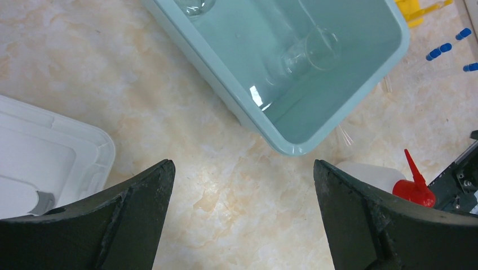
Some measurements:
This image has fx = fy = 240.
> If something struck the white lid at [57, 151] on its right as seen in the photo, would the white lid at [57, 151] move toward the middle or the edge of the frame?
The edge
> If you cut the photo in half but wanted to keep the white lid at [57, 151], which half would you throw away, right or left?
Right
